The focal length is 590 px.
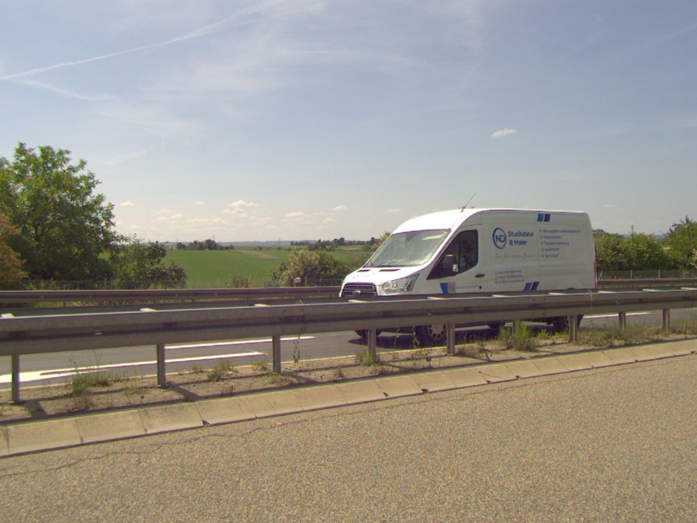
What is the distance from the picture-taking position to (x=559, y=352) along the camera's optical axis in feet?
26.8

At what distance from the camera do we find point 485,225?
37.2 feet

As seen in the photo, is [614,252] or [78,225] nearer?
[78,225]

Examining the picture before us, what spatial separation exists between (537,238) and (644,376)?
5037mm

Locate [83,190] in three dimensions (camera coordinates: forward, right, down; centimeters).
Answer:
(3246, -1537, -394)

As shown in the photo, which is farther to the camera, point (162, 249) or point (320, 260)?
point (162, 249)

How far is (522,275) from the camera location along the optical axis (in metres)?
11.9

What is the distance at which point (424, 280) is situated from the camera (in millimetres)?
10441

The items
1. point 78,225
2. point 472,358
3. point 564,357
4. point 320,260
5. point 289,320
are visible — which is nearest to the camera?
point 289,320

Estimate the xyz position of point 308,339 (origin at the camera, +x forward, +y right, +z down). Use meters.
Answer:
(10.50, -0.73, 1.32)

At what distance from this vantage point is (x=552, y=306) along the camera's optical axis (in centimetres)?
884

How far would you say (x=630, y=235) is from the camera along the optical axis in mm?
49809

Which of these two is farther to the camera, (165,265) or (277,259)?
(277,259)

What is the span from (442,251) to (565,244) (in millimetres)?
2441

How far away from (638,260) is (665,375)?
45191mm

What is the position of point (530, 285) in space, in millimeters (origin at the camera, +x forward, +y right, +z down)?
(9784, 2846, 357)

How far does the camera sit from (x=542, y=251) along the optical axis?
12.2 meters

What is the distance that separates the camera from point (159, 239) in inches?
1912

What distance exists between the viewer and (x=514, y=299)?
8341 millimetres

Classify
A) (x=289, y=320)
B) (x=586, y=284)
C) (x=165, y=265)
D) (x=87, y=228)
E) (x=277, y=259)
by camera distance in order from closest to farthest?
(x=289, y=320), (x=586, y=284), (x=87, y=228), (x=165, y=265), (x=277, y=259)

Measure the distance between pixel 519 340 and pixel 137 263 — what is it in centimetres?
2979

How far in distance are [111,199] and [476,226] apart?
28.7 meters

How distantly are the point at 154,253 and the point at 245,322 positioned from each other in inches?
1712
